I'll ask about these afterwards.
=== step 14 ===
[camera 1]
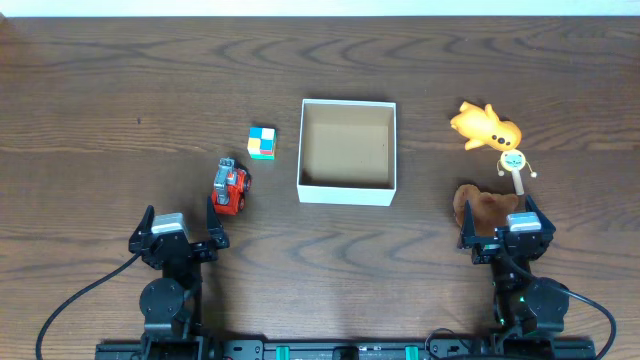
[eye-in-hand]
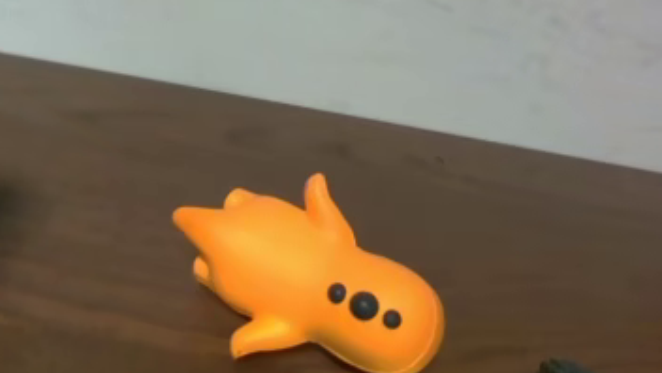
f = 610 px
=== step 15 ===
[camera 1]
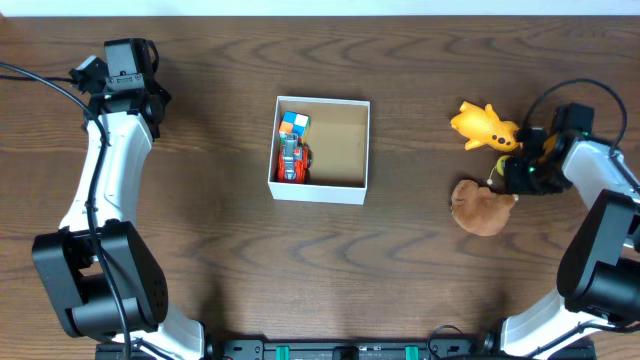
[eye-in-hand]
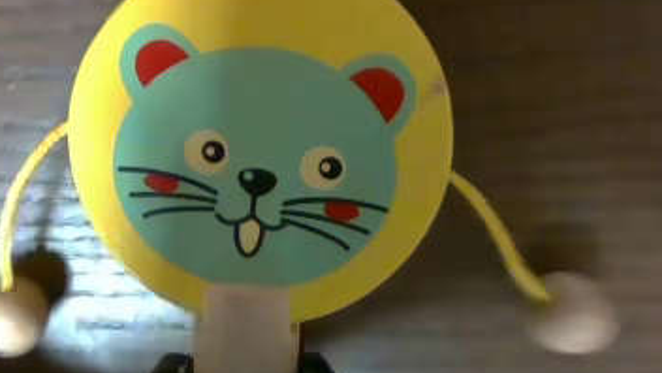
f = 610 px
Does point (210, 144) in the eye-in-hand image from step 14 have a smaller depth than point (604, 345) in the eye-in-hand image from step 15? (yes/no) No
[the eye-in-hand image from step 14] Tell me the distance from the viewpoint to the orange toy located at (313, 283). 31.0cm
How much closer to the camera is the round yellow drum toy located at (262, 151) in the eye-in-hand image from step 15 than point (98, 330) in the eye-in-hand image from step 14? 23.0cm
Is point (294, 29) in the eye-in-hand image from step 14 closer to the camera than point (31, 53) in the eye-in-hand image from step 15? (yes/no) No
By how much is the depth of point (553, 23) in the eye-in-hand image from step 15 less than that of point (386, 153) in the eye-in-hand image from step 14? 48.3cm
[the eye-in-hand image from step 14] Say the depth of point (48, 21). 55.9cm
